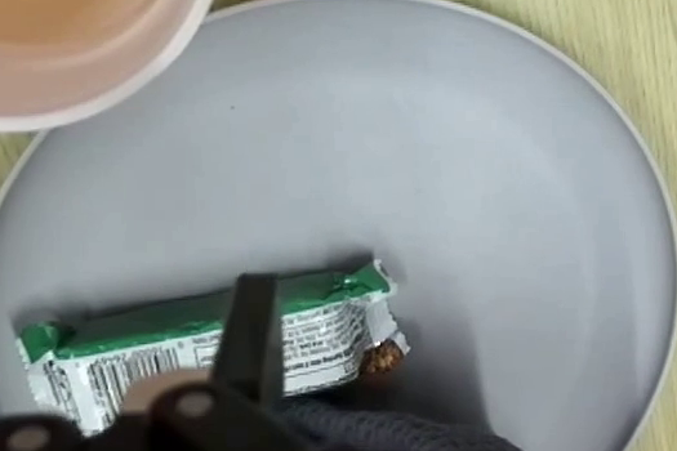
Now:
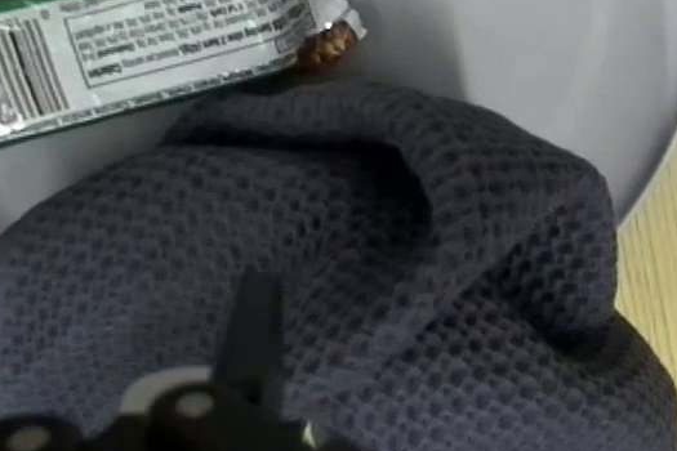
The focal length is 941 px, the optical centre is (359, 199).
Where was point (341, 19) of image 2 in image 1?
[391, 339]
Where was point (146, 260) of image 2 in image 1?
out of view
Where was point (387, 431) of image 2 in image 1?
out of view
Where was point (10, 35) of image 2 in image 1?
[154, 358]
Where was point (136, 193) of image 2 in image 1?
out of view
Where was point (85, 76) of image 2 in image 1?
hidden
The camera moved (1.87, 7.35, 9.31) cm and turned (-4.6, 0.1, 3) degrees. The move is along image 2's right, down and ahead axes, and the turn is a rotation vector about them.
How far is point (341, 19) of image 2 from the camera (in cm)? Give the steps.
Same point in image 1: (391, 339)
Lens distortion: small
With the camera's turn undone = (391, 339) rotated by (4.6, -0.1, -3) degrees = (394, 261)
Shift in y = 261 − 19 = 242 px
Pixels from centre = 261 − 199 = 62 px
Depth = (focal length × move down − pixels from centre × move ahead) / shift = (941 × 7.35 − 62 × 9.31) / 242 = (6916.35 − 577.22) / 242 = 6339.13 / 242 = 26.2 cm
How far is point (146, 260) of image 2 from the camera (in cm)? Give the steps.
Same point in image 1: out of view, so can't triangulate
Depth by eye ≈ 23.4 cm
